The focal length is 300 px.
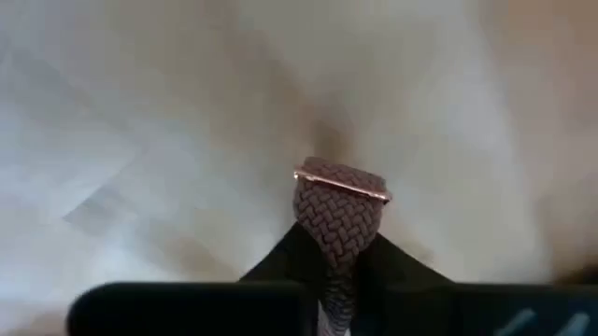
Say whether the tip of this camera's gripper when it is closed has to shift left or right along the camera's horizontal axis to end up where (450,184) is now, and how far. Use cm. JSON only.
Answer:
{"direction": "right", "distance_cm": 4.5}

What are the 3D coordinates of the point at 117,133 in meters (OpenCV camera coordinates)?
(-0.050, -0.010, 0.083)

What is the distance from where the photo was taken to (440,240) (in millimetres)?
131

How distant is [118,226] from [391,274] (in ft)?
0.301

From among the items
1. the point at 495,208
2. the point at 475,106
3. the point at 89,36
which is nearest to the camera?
the point at 89,36

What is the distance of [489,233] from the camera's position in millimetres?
132

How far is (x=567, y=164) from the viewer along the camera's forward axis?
0.112 meters

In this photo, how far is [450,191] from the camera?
0.113 metres

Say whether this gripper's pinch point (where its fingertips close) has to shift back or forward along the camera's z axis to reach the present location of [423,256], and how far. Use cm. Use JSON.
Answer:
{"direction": "forward", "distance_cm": 2.8}

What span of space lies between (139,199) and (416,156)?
92 millimetres

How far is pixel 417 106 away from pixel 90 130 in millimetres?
92

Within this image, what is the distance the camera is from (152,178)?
0.094 meters

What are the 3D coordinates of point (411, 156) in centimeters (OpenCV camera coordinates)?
(3.7, -0.4, 10.0)

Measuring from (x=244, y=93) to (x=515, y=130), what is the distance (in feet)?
0.288

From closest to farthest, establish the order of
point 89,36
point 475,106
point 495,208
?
point 89,36 → point 475,106 → point 495,208

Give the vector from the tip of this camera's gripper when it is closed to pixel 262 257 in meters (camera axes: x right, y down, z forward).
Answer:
(-0.026, 0.017, 0.014)

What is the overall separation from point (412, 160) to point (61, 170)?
4.27 inches

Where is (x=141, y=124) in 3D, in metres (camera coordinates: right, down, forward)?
(-0.043, -0.012, 0.082)

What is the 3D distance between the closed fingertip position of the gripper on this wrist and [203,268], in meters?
0.056

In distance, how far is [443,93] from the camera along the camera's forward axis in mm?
88

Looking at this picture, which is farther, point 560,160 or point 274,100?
point 560,160

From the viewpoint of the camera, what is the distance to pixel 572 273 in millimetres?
164

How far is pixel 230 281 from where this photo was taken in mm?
131

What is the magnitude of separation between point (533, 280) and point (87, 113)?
0.215 meters

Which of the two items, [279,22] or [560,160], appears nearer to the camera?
[279,22]

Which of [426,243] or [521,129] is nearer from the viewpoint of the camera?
[521,129]

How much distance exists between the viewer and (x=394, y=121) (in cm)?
9.1
